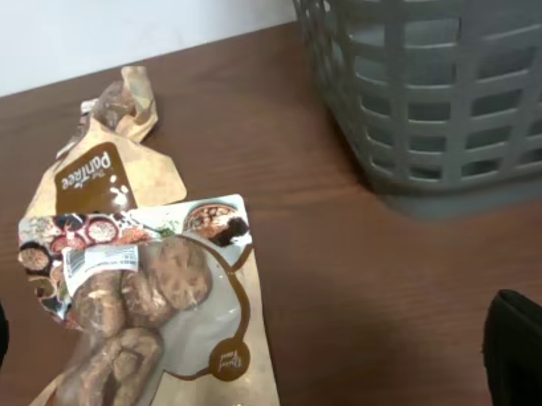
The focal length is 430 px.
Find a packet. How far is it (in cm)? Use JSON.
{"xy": [143, 272], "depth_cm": 25.9}
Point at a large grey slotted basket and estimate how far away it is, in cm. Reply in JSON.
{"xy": [464, 20], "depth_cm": 17.3}
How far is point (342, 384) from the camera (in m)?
0.23
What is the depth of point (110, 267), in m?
0.25
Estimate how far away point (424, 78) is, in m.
0.21
